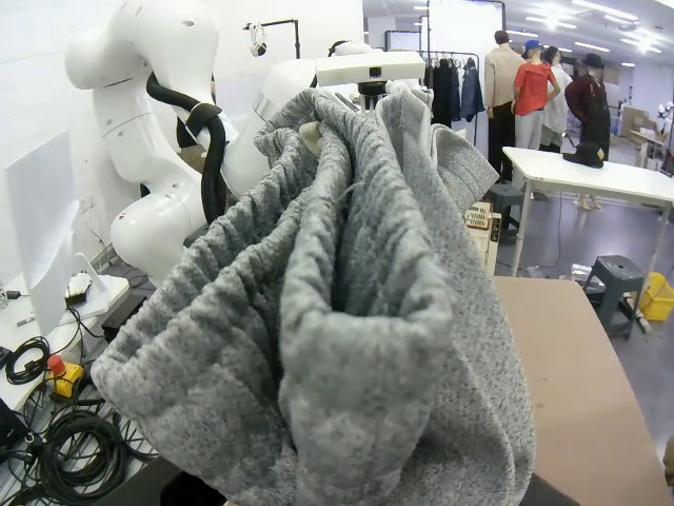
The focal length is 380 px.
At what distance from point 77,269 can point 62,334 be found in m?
0.184

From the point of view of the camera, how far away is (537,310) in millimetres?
678

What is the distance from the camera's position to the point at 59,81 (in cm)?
208.6

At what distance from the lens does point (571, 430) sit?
16.96 inches

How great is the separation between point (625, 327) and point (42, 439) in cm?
247.1

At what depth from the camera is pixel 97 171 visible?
8.897 ft

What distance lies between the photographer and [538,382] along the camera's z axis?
52.2cm

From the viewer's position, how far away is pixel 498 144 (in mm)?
3660

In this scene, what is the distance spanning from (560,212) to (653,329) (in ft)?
5.466

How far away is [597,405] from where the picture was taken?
458 mm

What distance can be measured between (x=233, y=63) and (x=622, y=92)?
5147 millimetres

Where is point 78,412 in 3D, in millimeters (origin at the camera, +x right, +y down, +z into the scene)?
(-544, 313, 624)

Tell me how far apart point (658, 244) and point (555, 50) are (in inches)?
102.33

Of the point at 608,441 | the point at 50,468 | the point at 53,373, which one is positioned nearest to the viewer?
the point at 608,441

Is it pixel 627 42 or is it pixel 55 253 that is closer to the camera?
pixel 55 253

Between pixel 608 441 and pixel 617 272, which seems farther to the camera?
pixel 617 272

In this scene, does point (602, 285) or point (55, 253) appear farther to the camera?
point (602, 285)

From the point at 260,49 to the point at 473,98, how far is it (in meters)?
2.324

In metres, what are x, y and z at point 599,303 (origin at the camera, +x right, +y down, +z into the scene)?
(1.478, 0.226, 1.794)

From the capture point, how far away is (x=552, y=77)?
115.72 inches

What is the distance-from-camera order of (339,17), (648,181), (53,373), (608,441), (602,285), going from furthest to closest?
(339,17) > (602,285) > (648,181) > (53,373) > (608,441)

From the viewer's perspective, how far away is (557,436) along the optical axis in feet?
1.401

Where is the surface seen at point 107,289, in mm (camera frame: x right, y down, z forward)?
(-669, 76, 969)
